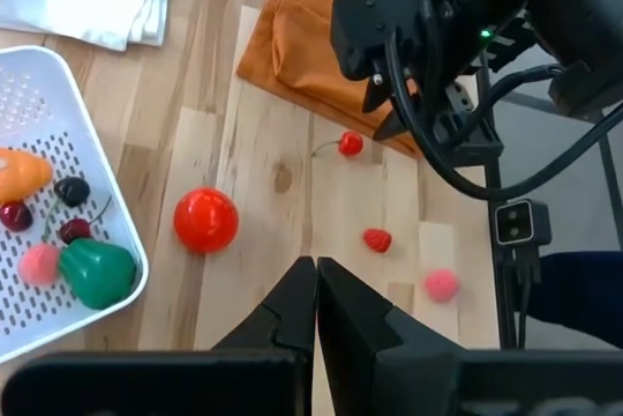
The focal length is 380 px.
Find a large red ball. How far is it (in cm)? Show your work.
Pixel: (207, 217)
Edges: (191, 191), (220, 249)
Size in pixels = sqrt((220 - 191)**2 + (249 - 191)**2) = 65 px
Actual size ~ 5.4 cm
Distance = focal length * actual size / size in pixels = 380 * 5.4 / 65 = 31.6 cm
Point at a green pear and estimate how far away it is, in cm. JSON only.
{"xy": [96, 264], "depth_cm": 27.3}
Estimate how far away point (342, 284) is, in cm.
8.5
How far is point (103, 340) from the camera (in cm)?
29.8
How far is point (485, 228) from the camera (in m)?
0.43
